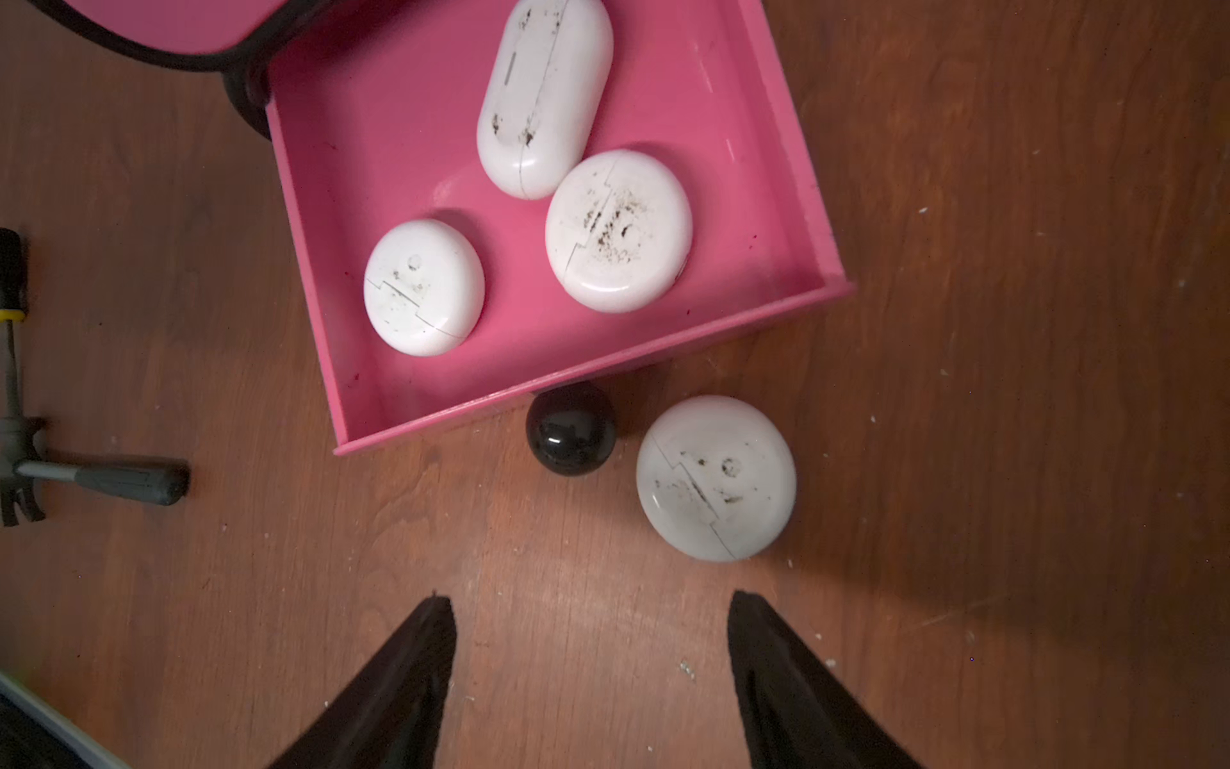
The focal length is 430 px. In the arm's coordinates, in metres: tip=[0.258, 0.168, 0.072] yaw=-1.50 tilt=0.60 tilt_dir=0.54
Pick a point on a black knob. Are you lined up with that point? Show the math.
Black knob: pixel (570, 423)
Spot straight below the gripper: (654, 541)
Error right in the image: about -0.021 m
Error up in the image: about 0.041 m
Image right, in the arm's axes = (cos(yaw), sin(yaw)) = (cos(-1.50), sin(-1.50)) = (0.071, -0.997)
Image up, in the arm's axes = (-sin(yaw), cos(yaw)) = (0.997, 0.071)
Move = error right * image right + error up * image up = -0.021 * (0.071, -0.997) + 0.041 * (0.997, 0.071) = (0.039, 0.024) m
Goal = tip + move = (0.258, 0.168) + (0.039, 0.024) = (0.297, 0.192) m
Length of the move = sqrt(0.039^2 + 0.024^2) = 0.046 m
Lined up (within 0.02 m)? 0.046 >= 0.02, so no
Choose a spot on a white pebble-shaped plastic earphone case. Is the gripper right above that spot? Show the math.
White pebble-shaped plastic earphone case: pixel (715, 463)
Spot straight below the gripper: (654, 541)
Error right in the image: about 0.023 m
Error up in the image: about 0.029 m
Image right, in the arm's axes = (cos(yaw), sin(yaw)) = (cos(-1.50), sin(-1.50)) = (0.071, -0.997)
Image up, in the arm's axes = (-sin(yaw), cos(yaw)) = (0.997, 0.071)
Move = error right * image right + error up * image up = 0.023 * (0.071, -0.997) + 0.029 * (0.997, 0.071) = (0.031, -0.021) m
Goal = tip + move = (0.258, 0.168) + (0.031, -0.021) = (0.289, 0.147) m
Length of the move = sqrt(0.031^2 + (-0.021)^2) = 0.037 m
Lined up (within 0.02 m)? 0.037 >= 0.02, so no
